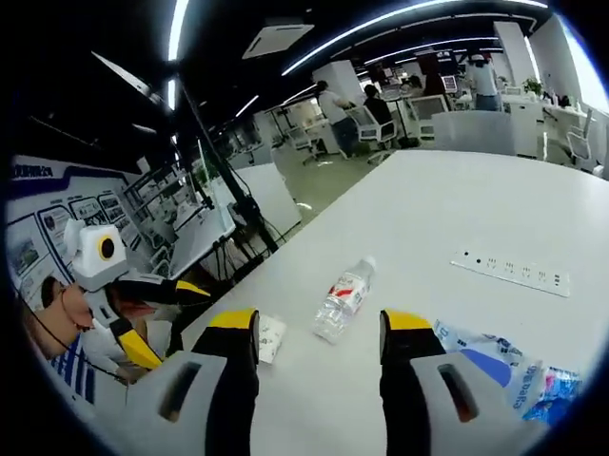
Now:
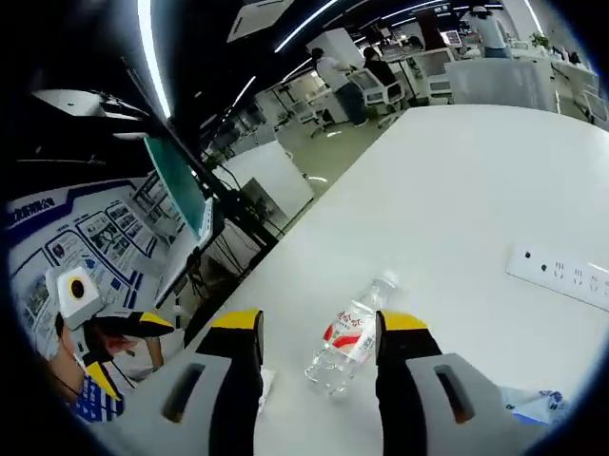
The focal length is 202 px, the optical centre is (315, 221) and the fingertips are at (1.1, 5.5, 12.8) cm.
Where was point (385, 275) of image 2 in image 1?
[368, 258]
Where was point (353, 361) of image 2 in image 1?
[349, 308]
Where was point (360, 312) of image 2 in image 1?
[351, 276]
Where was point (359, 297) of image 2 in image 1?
[350, 270]
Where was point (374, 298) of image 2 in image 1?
[360, 271]
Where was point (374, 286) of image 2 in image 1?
[360, 267]
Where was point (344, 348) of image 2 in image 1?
[343, 296]
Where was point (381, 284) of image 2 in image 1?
[365, 265]
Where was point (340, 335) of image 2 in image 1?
[339, 290]
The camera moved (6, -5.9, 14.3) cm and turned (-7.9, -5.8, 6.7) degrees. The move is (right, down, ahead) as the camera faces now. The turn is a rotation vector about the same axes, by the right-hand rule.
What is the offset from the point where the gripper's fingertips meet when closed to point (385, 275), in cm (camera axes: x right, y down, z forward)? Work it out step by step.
Same point in image 1: (368, 258)
Lens distortion: small
Corrected for the turn = (368, 258) rotated by (7.9, 5.8, -6.7) degrees = (392, 223)
Shift in y = 223 - 275 = -52 px
Pixels from centre = 223 - 221 = 2 px
Depth = (focal length * move down - pixels from centre * move ahead) / shift = (202 * (-5.9) - 2 * 14.3) / (-52) = (-1191.8 - 28.6) / (-52) = -1220.4 / (-52) = 23.5 cm
Right of the camera ~ 8.8 cm
Down from the camera ~ 6.7 cm
From the fingertips = (right, down, depth) - fingertips = (8.8, 6.7, 23.5) - (1.1, 5.5, 12.8) = (7.7, 1.2, 10.7) cm
Between the fingers? no
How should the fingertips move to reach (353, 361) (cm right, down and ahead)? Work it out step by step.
Same point in image 1: (349, 308)
Lens distortion: too large to triangulate
Depth ~ 17.4 cm
Right of the camera ~ 4.1 cm
Down from the camera ~ 15.0 cm
From the fingertips = (right, down, depth) - fingertips = (4.1, 15.0, 17.4) - (1.1, 5.5, 12.8) = (3.0, 9.5, 4.6) cm
Between the fingers? no
